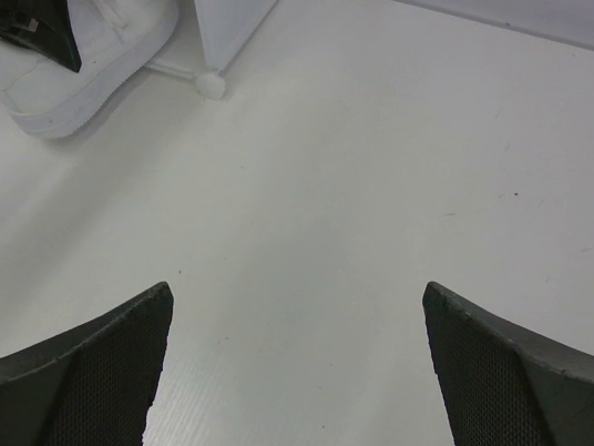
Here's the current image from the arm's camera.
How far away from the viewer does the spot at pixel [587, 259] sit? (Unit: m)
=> 0.421
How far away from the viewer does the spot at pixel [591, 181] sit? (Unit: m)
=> 0.466
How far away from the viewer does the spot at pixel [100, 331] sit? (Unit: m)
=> 0.099
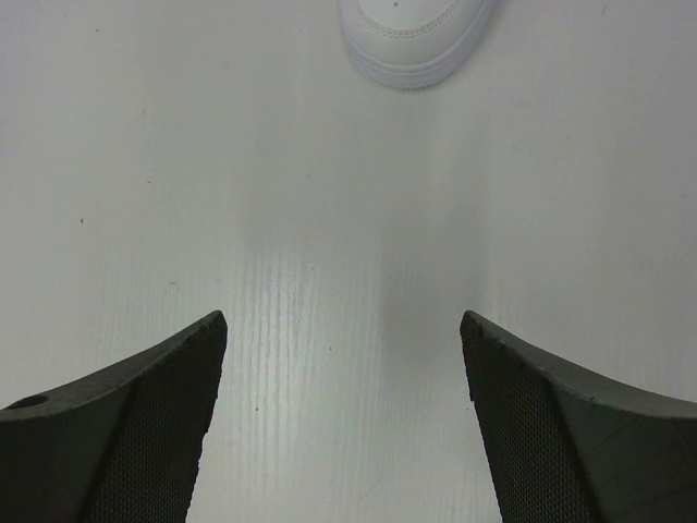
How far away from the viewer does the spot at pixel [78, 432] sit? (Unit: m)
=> 0.067
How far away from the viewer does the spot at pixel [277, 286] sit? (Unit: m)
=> 0.266
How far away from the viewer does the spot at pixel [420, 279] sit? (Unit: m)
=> 0.251
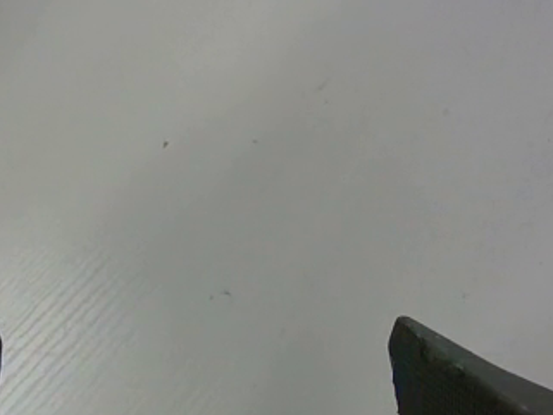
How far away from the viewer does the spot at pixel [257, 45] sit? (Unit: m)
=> 0.364
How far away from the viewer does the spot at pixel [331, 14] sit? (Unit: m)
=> 0.375
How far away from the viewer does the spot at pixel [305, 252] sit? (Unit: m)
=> 0.329
